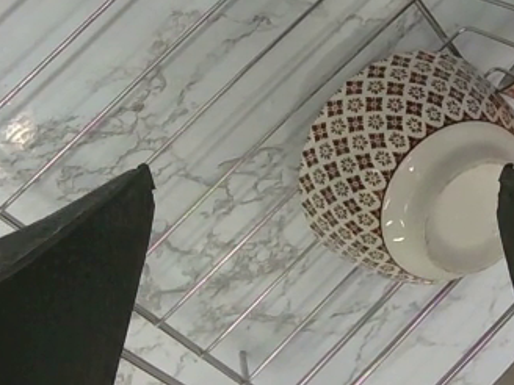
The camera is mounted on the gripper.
Input: Which way should the wrist camera pan, right or left, to bring the brown-flowered bowl at 412,143 to the middle of the image?
a. left b. right
Output: b. right
Input: Would it be wrong to say the brown-flowered bowl at 412,143 is in the right half of the picture?
a. yes b. no
Output: b. no
